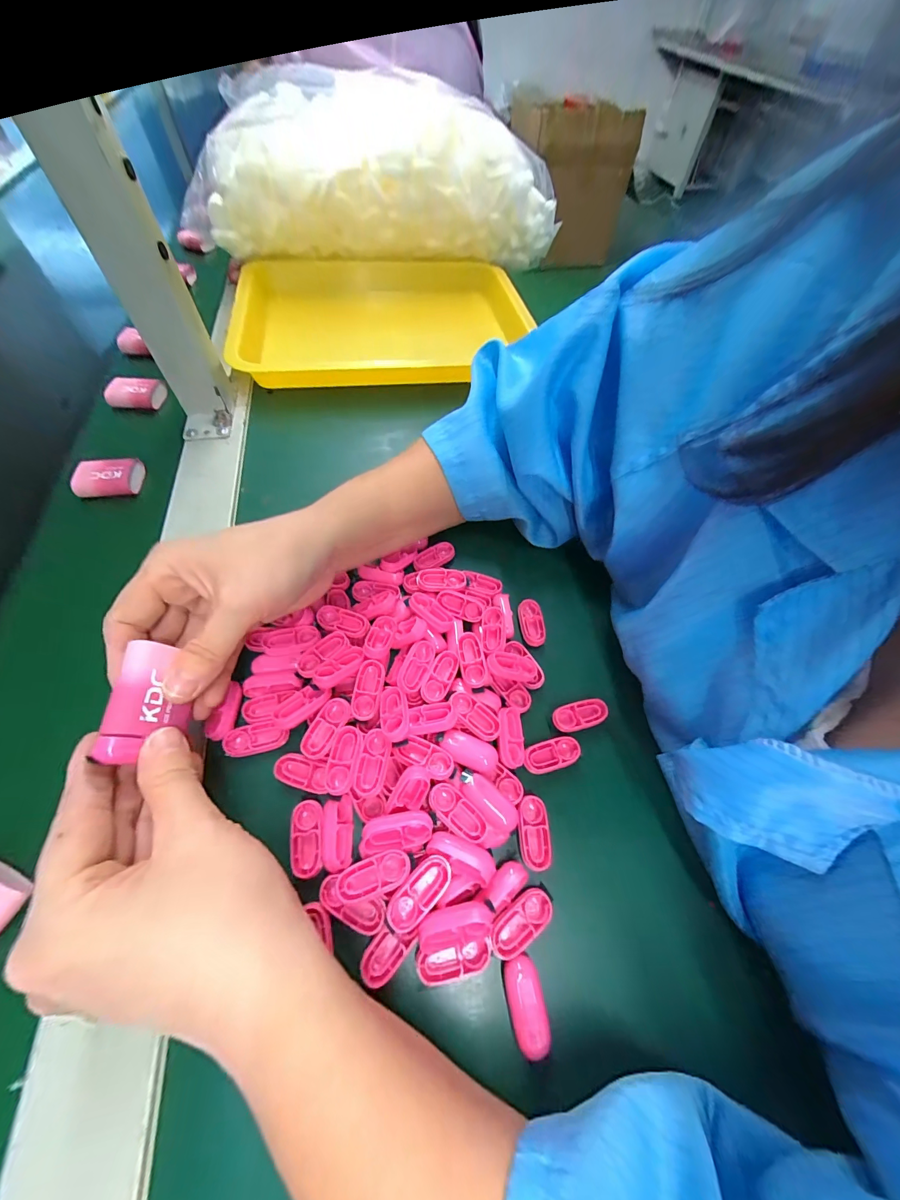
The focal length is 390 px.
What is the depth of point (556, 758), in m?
0.226
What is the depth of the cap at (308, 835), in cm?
19.7
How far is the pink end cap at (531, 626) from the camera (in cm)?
27.4
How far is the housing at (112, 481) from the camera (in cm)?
31.9
